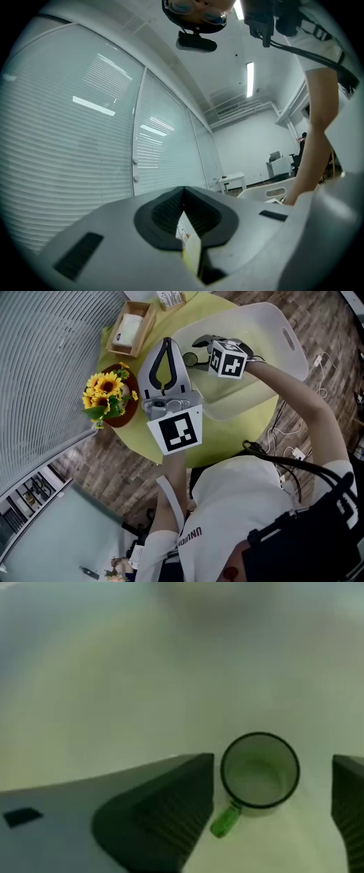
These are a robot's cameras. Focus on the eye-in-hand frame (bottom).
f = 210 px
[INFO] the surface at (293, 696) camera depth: 22.5 centimetres
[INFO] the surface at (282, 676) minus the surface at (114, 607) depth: -5.7 centimetres
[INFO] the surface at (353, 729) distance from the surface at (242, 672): 15.8 centimetres
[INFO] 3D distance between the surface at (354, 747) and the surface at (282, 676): 13.1 centimetres
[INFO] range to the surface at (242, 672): 24.0 centimetres
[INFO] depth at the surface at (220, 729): 25.7 centimetres
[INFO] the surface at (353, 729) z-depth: 20.7 centimetres
